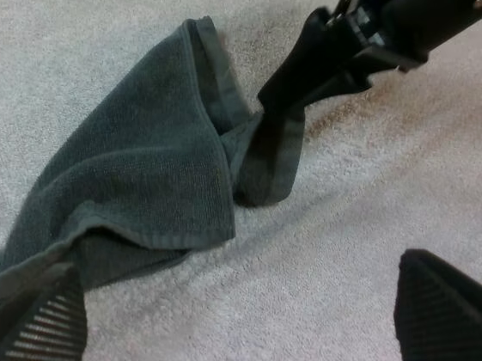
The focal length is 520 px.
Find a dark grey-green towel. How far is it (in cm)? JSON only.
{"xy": [137, 189], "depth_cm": 35.7}
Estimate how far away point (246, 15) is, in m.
0.510
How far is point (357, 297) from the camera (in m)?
0.387
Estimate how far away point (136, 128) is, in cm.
39.1
